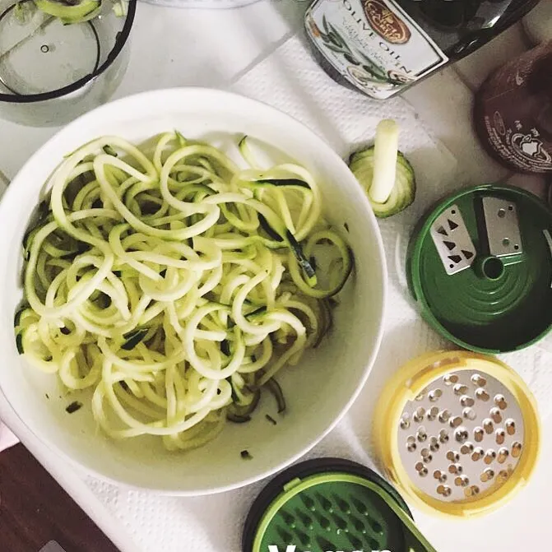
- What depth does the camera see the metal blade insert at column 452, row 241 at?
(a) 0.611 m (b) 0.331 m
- (a)
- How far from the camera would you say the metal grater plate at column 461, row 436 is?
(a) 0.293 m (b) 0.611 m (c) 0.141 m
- (b)
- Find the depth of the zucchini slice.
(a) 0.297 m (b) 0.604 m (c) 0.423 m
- (b)
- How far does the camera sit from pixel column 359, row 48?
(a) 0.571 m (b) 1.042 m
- (a)
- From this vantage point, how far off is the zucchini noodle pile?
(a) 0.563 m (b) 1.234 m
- (a)
